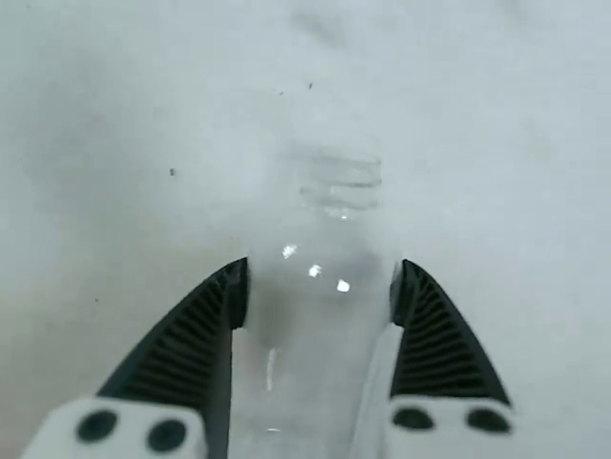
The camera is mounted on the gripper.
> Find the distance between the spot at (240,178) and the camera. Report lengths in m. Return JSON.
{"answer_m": 0.151}
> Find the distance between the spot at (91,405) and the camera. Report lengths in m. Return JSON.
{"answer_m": 0.075}
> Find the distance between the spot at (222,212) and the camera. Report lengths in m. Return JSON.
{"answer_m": 0.154}
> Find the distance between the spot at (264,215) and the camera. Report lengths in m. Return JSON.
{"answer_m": 0.154}
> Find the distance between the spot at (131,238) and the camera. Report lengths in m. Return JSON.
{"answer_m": 0.159}
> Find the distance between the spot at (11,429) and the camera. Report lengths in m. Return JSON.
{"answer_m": 0.186}
